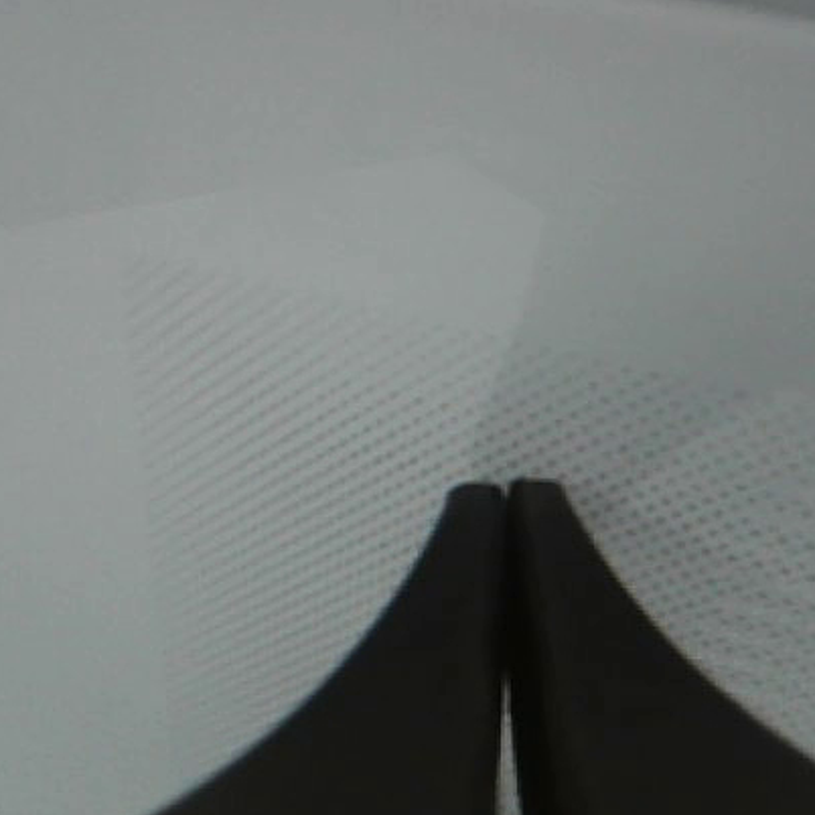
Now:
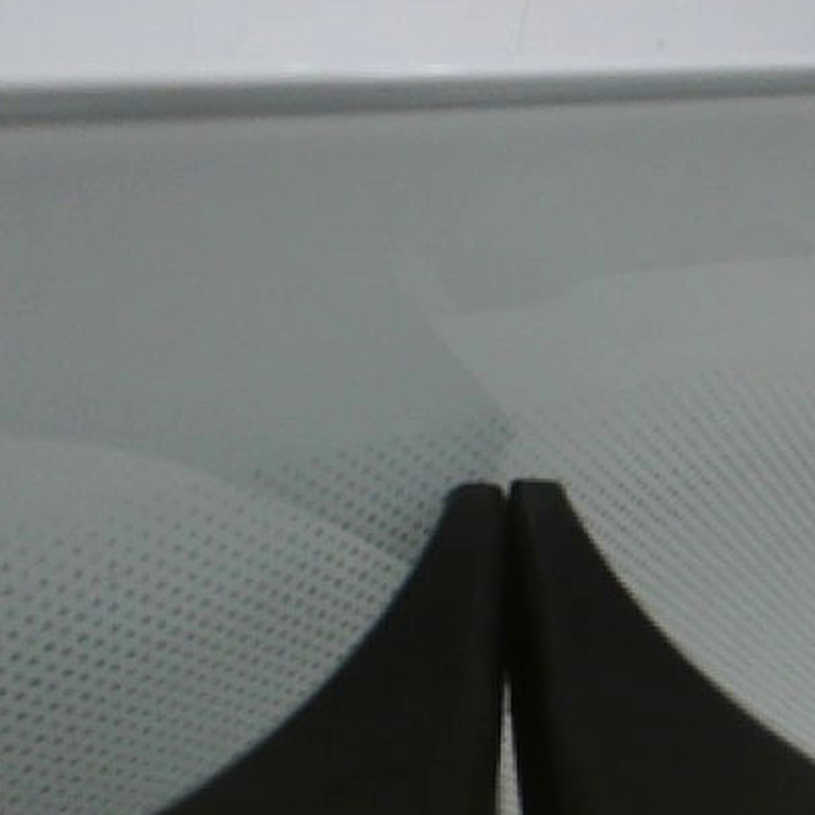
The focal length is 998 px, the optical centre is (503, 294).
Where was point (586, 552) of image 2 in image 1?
on the gripper
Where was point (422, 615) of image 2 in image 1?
on the gripper
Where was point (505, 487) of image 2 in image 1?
on the gripper
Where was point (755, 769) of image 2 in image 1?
on the gripper
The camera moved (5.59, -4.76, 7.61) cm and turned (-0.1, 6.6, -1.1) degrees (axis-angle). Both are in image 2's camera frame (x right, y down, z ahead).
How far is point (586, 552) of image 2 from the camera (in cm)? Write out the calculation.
In image 1: it moves with the camera, so can't triangulate
Depth ≈ 9.8 cm
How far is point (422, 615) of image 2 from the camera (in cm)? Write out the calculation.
In image 1: it moves with the camera, so can't triangulate
Depth ≈ 8.7 cm
